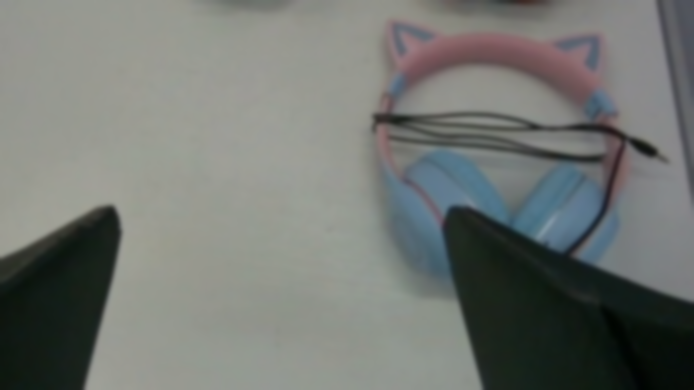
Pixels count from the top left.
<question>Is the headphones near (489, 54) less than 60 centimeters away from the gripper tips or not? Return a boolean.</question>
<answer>True</answer>
